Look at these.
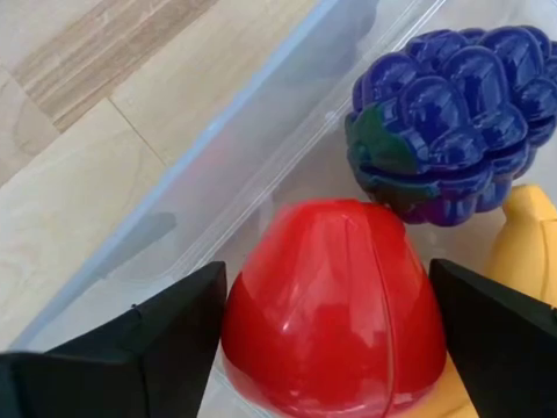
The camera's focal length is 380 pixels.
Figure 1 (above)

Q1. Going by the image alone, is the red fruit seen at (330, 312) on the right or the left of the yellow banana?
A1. Left

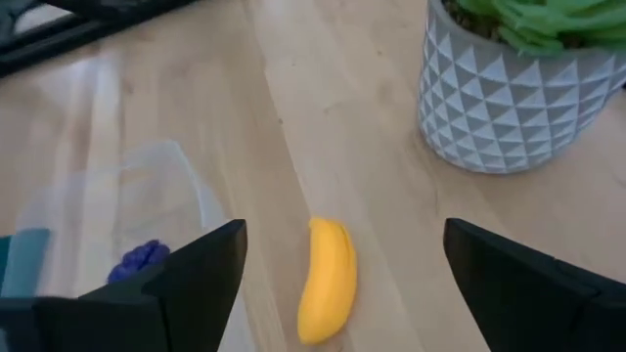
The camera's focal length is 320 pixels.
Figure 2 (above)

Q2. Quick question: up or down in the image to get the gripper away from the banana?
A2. Up

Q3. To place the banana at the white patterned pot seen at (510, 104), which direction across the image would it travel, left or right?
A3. Right

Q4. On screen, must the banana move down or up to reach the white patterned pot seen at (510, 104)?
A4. Up

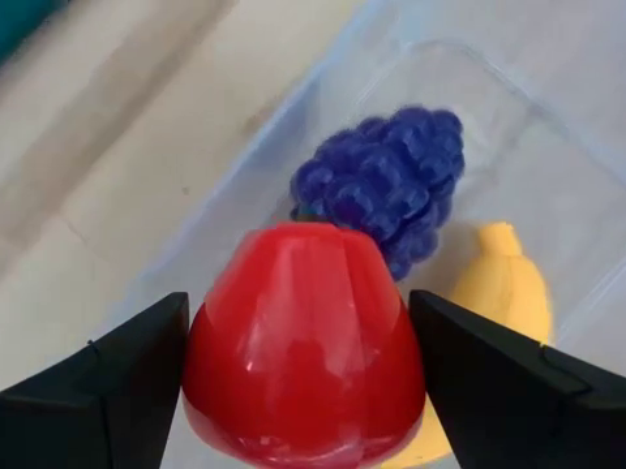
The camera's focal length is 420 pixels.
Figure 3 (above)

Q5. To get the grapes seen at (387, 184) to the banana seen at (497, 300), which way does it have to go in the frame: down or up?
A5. Down

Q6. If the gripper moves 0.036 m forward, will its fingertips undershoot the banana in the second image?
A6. Yes

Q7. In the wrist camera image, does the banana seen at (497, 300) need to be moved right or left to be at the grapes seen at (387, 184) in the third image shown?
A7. Left

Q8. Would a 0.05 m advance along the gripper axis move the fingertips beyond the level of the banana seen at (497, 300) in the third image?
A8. Yes

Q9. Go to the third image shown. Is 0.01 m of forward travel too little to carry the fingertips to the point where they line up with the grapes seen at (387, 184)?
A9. Yes

